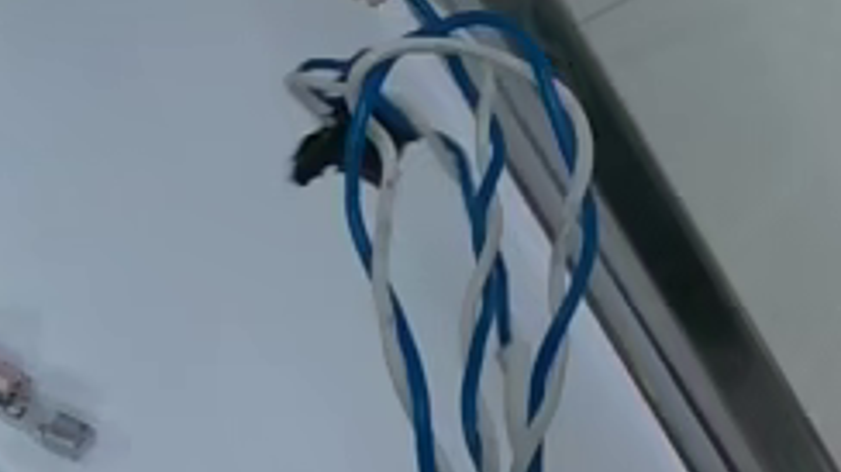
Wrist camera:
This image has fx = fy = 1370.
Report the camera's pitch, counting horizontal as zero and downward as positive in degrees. 79 deg
